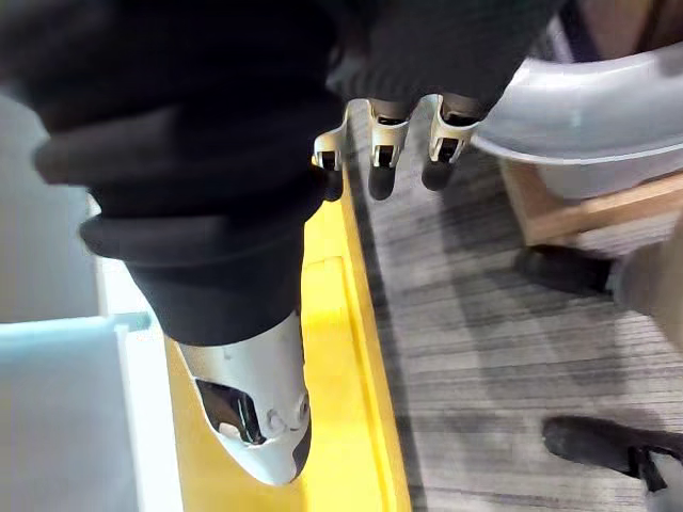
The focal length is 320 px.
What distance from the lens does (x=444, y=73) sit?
69mm

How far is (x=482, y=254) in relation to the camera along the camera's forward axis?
581 millimetres

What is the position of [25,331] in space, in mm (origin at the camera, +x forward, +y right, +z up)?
(731, -698, -144)

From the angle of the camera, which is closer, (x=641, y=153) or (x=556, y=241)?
(x=641, y=153)

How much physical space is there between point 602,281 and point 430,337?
0.279 metres

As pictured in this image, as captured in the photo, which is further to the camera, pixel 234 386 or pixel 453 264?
pixel 453 264

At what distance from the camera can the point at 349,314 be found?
1.538 feet

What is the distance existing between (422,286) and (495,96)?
1.874ft

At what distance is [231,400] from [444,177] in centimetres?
14.6

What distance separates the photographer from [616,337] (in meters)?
0.488

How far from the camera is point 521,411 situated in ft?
1.789

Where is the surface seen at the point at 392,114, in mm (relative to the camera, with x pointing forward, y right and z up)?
(131, 24, 61)

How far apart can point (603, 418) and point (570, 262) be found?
9.51 inches

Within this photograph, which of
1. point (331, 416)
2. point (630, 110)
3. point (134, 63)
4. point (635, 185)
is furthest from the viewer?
point (331, 416)

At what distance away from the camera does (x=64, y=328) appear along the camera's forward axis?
79.5 cm

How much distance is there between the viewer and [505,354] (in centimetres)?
55.9

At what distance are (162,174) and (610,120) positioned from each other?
17.9 centimetres

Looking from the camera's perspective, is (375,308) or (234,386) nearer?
(234,386)

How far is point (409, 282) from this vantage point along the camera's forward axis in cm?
64.4

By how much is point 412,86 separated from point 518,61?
0.071 ft

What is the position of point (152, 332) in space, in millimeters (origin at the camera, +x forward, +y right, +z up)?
(884, -491, -175)

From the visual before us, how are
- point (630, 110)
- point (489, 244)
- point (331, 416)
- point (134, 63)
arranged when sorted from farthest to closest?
point (489, 244) > point (331, 416) > point (630, 110) > point (134, 63)

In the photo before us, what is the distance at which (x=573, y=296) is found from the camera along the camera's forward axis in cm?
51.5
